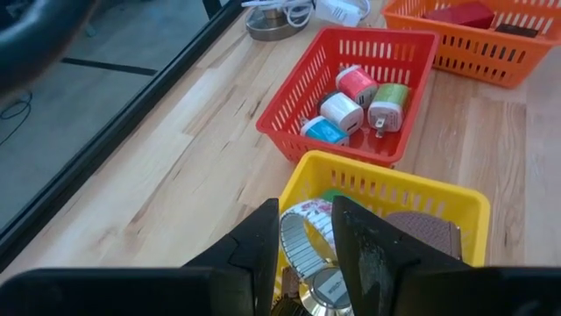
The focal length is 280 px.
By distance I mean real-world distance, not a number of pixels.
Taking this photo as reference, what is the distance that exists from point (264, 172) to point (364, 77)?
133mm

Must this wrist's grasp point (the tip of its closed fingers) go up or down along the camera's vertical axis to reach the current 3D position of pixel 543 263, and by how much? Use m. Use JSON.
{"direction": "down", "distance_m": 0.047}

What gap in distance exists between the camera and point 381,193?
0.192 m

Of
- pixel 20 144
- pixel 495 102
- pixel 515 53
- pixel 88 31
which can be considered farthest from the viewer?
pixel 88 31

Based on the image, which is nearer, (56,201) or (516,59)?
(516,59)

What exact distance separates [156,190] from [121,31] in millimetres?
3011

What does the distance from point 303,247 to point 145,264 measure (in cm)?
14.8

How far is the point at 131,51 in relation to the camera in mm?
2356

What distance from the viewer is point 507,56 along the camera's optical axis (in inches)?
9.57

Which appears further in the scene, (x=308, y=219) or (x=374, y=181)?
(x=374, y=181)

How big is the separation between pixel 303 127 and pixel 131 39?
280.9 cm

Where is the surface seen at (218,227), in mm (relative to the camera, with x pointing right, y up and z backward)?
(-55, -58, -247)

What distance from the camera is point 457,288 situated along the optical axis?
43mm

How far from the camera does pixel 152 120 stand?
359 mm

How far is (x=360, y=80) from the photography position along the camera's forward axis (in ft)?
0.895

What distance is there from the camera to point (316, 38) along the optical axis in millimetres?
288

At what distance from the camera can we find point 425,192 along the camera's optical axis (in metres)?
0.172

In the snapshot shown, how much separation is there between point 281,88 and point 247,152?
0.077 meters

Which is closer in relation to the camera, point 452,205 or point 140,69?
point 452,205

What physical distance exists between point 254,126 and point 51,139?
2.137 m

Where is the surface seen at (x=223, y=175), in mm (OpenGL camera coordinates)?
(-59, -14, -282)

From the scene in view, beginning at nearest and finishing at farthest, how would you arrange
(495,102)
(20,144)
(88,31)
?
(495,102)
(20,144)
(88,31)

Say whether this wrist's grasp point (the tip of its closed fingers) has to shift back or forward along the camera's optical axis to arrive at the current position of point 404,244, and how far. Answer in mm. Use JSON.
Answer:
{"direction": "back", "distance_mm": 42}

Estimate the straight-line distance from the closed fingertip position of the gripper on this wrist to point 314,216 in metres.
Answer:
0.042

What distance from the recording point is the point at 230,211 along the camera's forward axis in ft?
0.834

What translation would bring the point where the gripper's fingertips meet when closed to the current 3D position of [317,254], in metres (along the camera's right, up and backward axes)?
(0.012, -0.040, -0.071)

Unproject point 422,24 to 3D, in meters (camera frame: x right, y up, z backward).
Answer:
(0.133, 0.129, -0.266)
